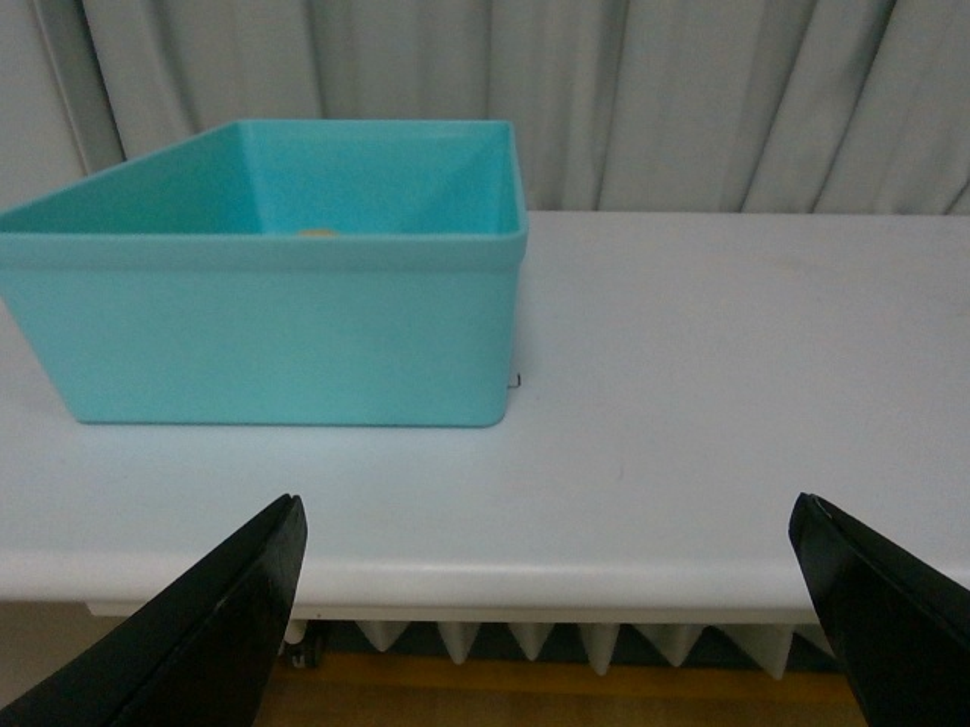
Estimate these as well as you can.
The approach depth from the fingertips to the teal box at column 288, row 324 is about 188 millimeters.
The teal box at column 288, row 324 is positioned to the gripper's left.
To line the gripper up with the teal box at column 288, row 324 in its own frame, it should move 103 millimeters to the left and 57 millimeters down.
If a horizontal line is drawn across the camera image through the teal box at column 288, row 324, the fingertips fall below it.
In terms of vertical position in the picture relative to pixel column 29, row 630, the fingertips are further up.
